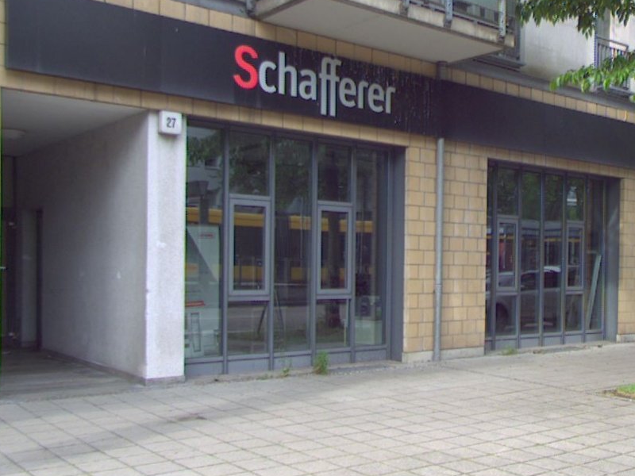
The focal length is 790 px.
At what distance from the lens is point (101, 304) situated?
10135 mm

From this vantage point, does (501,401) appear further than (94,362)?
No

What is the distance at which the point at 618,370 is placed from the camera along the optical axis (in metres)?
10.3

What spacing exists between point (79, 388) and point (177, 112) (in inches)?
122

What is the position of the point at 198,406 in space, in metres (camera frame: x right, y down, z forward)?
(-1.14, 1.58, 7.73)

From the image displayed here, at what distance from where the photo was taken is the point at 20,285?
13.1m

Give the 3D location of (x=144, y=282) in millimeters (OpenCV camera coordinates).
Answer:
(-1918, 490, 9059)

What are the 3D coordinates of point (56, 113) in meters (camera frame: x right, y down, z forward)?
(-2.98, -1.37, 9.55)

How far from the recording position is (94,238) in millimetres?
10356

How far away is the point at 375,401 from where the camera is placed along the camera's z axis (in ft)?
26.0

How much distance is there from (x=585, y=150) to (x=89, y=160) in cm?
800

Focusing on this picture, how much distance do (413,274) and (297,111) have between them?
288 cm

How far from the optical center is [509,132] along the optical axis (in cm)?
1211

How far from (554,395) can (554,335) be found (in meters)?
5.36

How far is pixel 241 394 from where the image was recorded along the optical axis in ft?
27.4

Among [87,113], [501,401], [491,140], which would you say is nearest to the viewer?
[501,401]

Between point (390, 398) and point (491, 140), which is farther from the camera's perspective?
point (491, 140)

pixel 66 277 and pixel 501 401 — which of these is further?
pixel 66 277

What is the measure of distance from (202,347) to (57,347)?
7.12ft

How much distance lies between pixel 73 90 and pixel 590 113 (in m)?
8.72

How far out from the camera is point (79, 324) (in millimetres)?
10796

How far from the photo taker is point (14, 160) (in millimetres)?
13283

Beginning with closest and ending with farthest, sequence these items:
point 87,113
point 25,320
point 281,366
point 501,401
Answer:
point 501,401, point 87,113, point 281,366, point 25,320
